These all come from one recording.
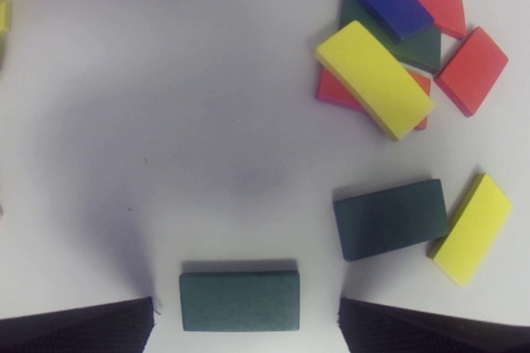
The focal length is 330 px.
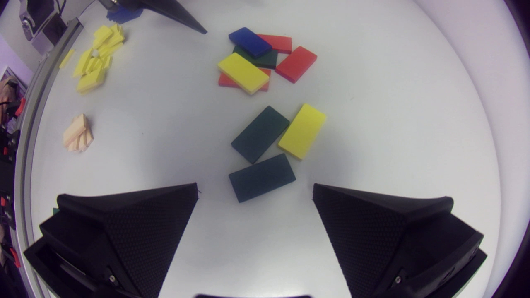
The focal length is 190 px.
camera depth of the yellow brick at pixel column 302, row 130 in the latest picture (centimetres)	13.7
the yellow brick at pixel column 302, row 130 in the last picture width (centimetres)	2.1
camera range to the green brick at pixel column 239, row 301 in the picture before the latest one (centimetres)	11.1
